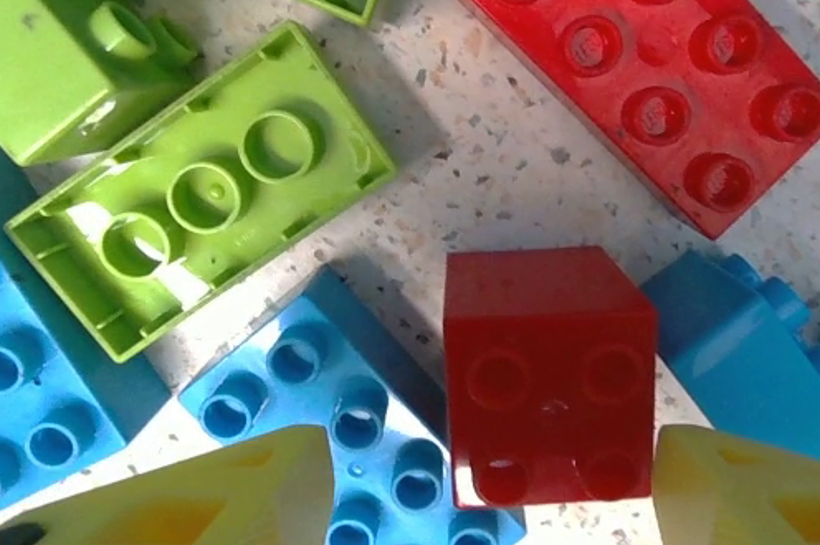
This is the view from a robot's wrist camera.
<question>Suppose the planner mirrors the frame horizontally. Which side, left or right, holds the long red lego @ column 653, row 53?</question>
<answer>left</answer>
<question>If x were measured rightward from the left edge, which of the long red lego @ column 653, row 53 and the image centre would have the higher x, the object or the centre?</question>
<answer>the object</answer>
